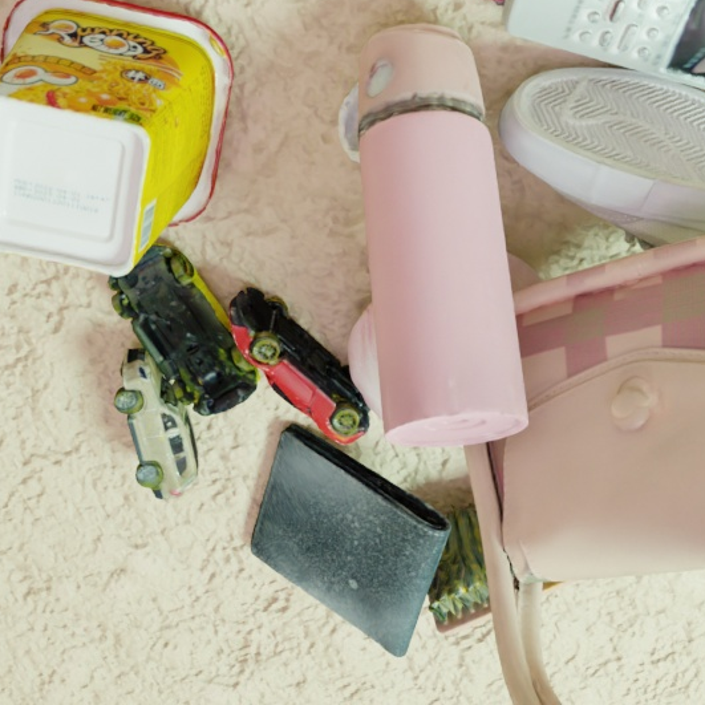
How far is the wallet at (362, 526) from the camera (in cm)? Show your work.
Edges: (264, 486), (428, 592)
True span parallel to the image plane ≈ 11.5 cm
Span in the image = √((428 − 264)² + (592 − 486)²) = 195 px
Focal length ≈ 1220 px
Distance = focal length × true span ÷ span in the image = 1220 × 11.5 ÷ 195 = 71.9 cm
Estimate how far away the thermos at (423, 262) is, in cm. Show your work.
Edges: (396, 27), (447, 446)
True span parallel to the image plane ≈ 20.2 cm
Span in the image = √((447 − 396)² + (446 − 27)²) = 422 px
Distance = focal length × true span ÷ span in the image = 1220 × 20.2 ÷ 422 = 58.4 cm
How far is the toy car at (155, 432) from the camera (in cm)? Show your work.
Edges: (133, 348), (176, 496)
True span parallel to the image plane ≈ 8.9 cm
Span in the image = √((176 − 133)² + (496 − 348)²) = 154 px
Distance = focal length × true span ÷ span in the image = 1220 × 8.9 ÷ 154 = 70.5 cm
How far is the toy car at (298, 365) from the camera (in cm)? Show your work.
Edges: (233, 297), (366, 432)
True span parallel to the image plane ≈ 10.6 cm
Span in the image = √((366 − 233)² + (432 − 297)²) = 190 px
Distance = focal length × true span ÷ span in the image = 1220 × 10.6 ÷ 190 = 68.1 cm
